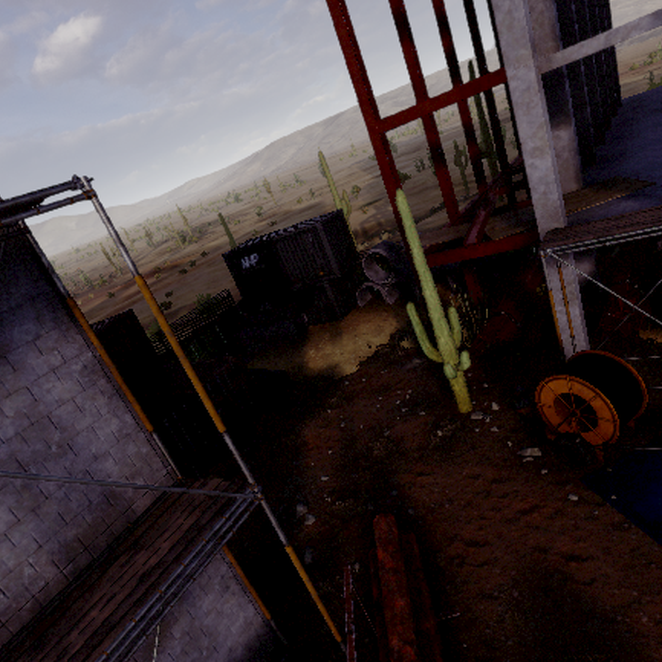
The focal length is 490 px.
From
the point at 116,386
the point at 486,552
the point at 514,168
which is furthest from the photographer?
the point at 514,168

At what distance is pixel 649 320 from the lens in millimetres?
14342

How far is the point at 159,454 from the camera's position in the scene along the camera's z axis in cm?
728

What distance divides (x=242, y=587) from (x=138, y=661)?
194 centimetres

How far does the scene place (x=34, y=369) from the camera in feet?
19.6

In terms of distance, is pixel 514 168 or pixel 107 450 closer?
pixel 107 450

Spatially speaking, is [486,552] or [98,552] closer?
[98,552]

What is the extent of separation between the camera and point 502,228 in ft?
48.0

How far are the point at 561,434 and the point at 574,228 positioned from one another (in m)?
5.08

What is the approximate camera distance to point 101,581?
5.60 metres

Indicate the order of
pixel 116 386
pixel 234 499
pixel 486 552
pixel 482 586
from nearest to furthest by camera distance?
pixel 234 499
pixel 116 386
pixel 482 586
pixel 486 552

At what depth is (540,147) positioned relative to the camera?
12058mm

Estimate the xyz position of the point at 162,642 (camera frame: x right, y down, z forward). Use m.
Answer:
(-2.40, 4.49, 6.71)

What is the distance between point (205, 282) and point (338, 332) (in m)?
52.9

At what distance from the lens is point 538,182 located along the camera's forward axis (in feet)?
40.7

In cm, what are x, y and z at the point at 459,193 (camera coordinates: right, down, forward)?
(1606, -1672, 6197)

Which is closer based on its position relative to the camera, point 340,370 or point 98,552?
point 98,552

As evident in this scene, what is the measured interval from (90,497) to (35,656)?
184 cm

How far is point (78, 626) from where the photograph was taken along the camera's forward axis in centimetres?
500

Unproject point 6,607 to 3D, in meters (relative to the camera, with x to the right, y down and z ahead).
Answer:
(-3.63, 3.13, 5.34)

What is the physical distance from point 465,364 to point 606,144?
48.8ft

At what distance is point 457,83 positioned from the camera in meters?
19.8

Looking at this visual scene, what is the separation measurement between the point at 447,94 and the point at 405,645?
1217 centimetres
